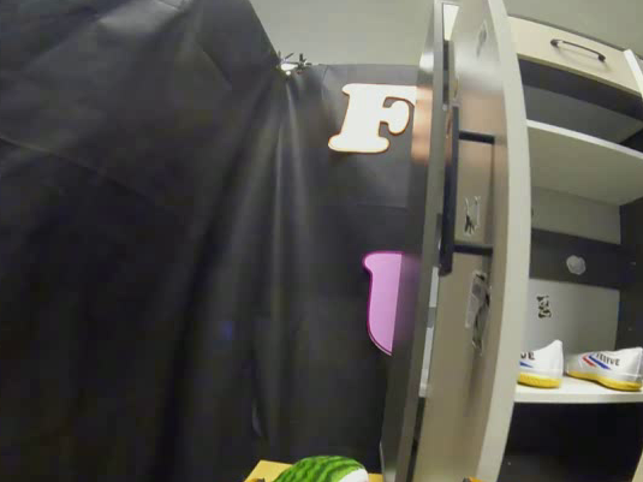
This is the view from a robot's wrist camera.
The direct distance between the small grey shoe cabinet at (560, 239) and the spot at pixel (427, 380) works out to 19.9 inches.
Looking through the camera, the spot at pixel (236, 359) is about 34.4 inches away.
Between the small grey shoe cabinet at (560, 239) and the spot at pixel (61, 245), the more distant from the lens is the small grey shoe cabinet at (560, 239).
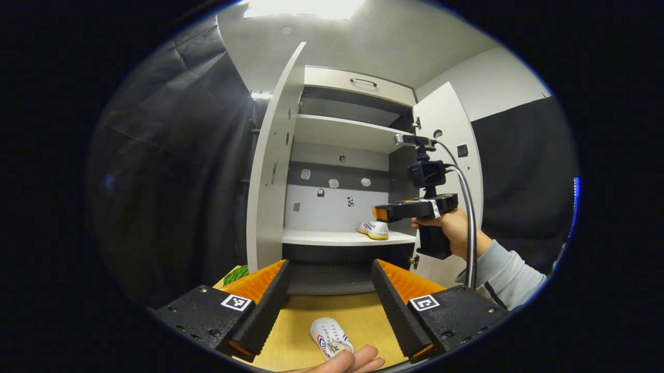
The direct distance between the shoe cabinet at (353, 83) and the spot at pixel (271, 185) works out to 21.9 inches.
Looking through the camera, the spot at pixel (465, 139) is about 12.5 inches away.
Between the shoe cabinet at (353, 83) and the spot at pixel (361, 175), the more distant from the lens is the spot at pixel (361, 175).
